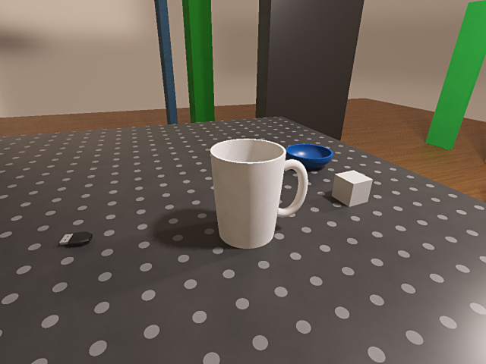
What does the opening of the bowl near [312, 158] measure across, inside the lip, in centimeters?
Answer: 7.7
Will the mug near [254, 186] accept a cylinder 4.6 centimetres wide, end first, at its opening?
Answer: Yes
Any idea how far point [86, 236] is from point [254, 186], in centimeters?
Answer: 19.0
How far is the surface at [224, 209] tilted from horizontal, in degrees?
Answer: 86
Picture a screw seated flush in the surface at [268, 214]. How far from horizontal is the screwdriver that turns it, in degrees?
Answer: 4
